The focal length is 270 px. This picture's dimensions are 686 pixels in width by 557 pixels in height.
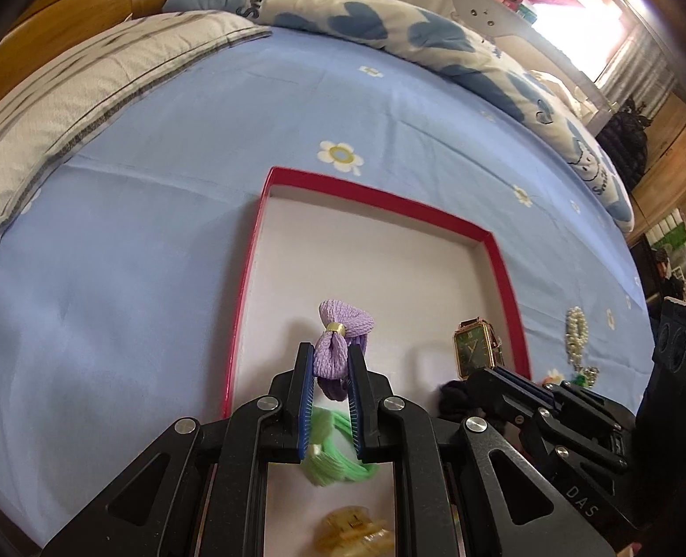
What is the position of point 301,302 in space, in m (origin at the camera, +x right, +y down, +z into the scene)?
(-0.025, 0.015, 0.164)

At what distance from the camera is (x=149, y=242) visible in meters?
0.147

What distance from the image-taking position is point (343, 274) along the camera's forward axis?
0.184 metres

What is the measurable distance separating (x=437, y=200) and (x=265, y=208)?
177 mm

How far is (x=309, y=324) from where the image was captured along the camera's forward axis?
15.9 centimetres

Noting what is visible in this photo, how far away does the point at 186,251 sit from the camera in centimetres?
15.4

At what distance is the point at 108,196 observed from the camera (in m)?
0.149

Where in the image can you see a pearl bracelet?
[577, 332]

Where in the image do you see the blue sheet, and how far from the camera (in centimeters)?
(165, 214), 16.1 centimeters

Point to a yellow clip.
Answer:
(352, 537)

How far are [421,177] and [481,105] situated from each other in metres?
0.526

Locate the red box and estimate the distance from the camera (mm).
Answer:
[502,275], 218 mm

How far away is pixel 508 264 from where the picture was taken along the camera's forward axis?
0.864 feet

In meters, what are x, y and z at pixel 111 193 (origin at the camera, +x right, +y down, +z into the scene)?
(-0.184, -0.070, 0.151)

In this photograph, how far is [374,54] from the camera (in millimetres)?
477

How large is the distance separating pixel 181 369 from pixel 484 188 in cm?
38.2

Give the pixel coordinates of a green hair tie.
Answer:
[337, 456]

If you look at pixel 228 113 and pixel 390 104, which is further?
pixel 390 104

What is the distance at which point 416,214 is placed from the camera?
222 mm

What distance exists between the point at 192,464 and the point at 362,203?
202 millimetres

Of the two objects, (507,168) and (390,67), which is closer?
(507,168)

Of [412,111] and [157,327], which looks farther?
[412,111]
